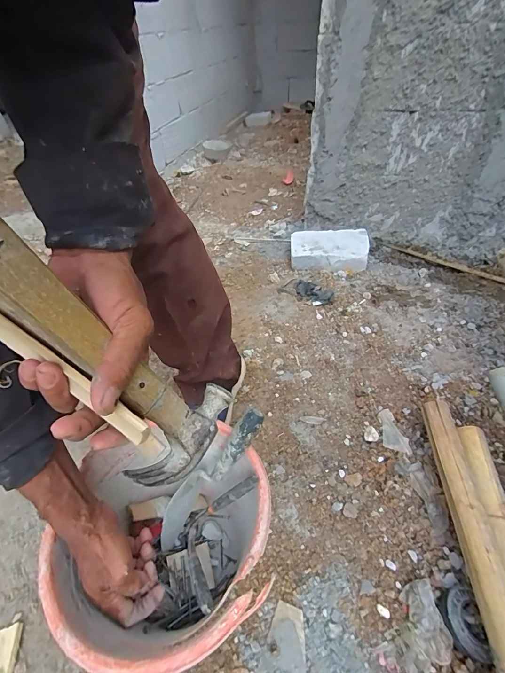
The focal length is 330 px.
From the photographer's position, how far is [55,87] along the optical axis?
0.244 metres

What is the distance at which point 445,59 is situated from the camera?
0.946m

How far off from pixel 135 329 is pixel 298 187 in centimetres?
175.4

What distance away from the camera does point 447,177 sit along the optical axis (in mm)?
1146

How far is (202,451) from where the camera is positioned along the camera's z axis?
1.053 ft

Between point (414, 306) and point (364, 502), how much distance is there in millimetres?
615

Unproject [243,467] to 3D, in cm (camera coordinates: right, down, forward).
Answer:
(-1.3, 20.0, 50.3)

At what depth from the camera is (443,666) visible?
0.435 metres

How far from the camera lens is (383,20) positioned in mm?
924

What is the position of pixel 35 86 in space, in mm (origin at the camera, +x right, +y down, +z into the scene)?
(-160, -186, 245)

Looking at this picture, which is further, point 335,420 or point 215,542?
point 335,420

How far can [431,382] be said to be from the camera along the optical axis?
2.528ft

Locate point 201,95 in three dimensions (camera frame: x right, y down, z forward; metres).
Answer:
(-0.343, -1.638, 2.244)

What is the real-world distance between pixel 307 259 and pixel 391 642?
101.0 centimetres

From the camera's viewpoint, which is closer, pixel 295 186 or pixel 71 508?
pixel 71 508

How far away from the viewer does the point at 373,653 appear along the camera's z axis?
463 mm

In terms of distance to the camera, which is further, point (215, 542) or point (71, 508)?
point (215, 542)

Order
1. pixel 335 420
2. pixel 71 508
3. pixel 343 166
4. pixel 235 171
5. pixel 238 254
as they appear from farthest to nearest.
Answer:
pixel 235 171 > pixel 238 254 > pixel 343 166 > pixel 335 420 > pixel 71 508

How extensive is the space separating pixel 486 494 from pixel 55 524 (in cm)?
62.9

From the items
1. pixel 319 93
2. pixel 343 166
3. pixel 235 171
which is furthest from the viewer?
pixel 235 171

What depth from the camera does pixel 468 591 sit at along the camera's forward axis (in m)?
0.488

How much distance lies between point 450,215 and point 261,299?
78.5 cm

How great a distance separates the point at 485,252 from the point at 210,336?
3.790ft
